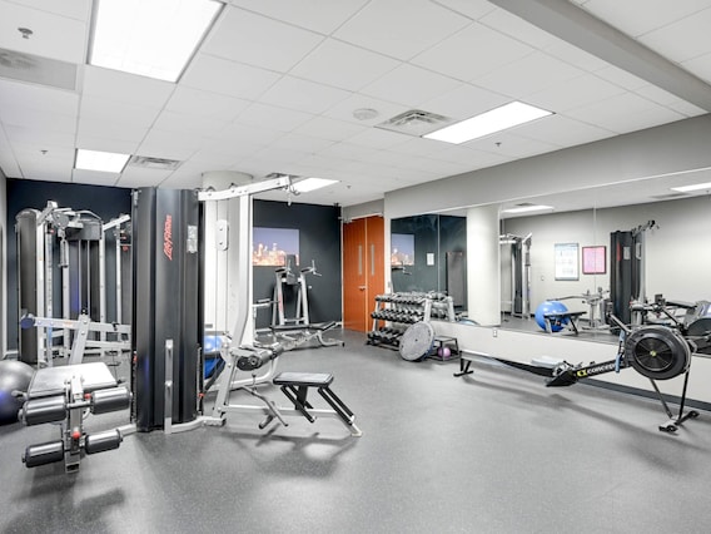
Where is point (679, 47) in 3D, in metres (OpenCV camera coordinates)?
(1.95, -1.33, 2.71)

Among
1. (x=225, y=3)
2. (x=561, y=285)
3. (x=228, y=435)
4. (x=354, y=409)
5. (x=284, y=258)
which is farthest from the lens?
(x=284, y=258)

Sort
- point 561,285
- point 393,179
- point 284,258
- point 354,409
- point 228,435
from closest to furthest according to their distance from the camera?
point 228,435 < point 354,409 < point 561,285 < point 393,179 < point 284,258

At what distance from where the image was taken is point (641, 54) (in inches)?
106

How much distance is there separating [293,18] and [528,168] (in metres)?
3.84

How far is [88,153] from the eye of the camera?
5.19 meters

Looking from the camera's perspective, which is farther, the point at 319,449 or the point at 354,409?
the point at 354,409

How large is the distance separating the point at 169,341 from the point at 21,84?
2.12 meters

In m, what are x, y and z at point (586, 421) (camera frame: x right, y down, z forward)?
(1.86, 1.24, 3.61)

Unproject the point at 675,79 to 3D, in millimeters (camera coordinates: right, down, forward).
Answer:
(2112, -1235, 2967)

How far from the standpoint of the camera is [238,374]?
17.5ft

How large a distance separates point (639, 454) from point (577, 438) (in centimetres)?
39

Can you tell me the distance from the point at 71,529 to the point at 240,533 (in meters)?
0.82

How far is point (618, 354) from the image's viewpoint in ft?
11.9

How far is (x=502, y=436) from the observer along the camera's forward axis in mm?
3302

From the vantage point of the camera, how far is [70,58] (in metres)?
2.76

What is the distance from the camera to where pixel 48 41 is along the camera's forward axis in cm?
257

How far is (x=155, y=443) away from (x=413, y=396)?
2315mm

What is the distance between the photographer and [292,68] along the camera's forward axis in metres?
2.97

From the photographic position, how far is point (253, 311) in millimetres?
6924

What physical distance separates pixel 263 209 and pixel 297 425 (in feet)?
18.7

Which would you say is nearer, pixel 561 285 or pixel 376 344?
pixel 561 285

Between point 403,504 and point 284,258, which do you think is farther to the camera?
point 284,258
